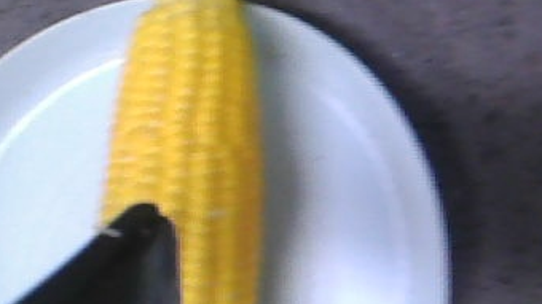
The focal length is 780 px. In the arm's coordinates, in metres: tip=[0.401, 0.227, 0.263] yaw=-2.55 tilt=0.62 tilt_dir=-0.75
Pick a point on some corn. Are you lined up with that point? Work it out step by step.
Corn: pixel (185, 155)
Where the gripper would land if lowered vertically: (463, 243)
Error right in the picture ≈ -0.071 m
Error up in the picture ≈ 0.025 m
Picture right, in the arm's axes = (cos(yaw), sin(yaw)) = (cos(-2.55), sin(-2.55)) = (-0.830, -0.558)
Picture up, in the arm's axes = (-sin(yaw), cos(yaw)) = (0.558, -0.830)
Move = error right * picture right + error up * picture up = -0.071 * (-0.830, -0.558) + 0.025 * (0.558, -0.830) = (0.073, 0.019) m
Target = tip + move = (0.401, 0.227) + (0.073, 0.019) = (0.474, 0.246) m
Distance to move = sqrt(0.073^2 + 0.019^2) = 0.075 m
Lined up (within 0.02 m)? 0.075 >= 0.02, so no
